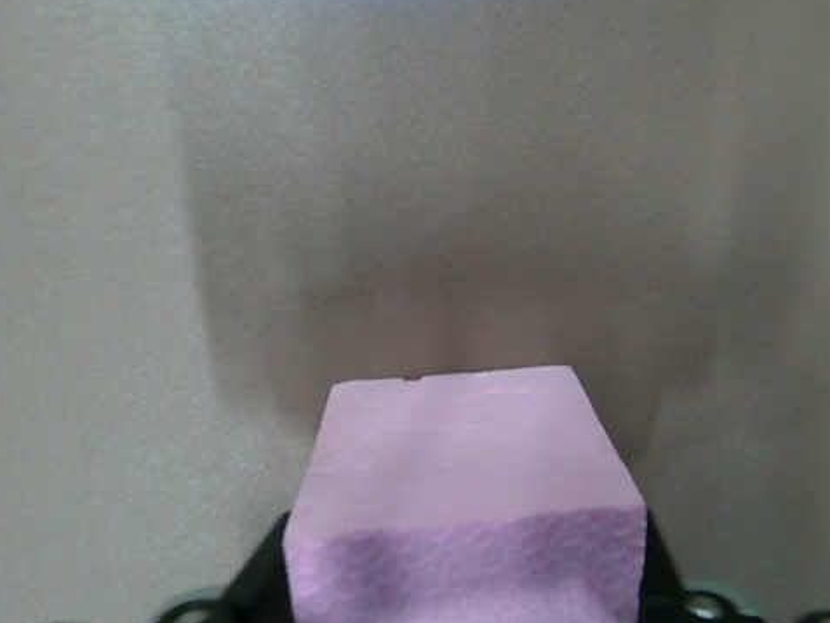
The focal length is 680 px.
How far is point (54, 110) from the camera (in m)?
0.139
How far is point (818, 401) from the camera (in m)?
0.182
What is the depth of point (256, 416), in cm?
16.2
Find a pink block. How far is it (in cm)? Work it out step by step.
Location: (463, 538)
Edges: (286, 533), (644, 533)
Size in pixels = 644 - 286 = 358 px
Physical size ≈ 5.7 cm
Depth = focal length * physical size / size in pixels = 680 * 5.7 / 358 = 10.8 cm
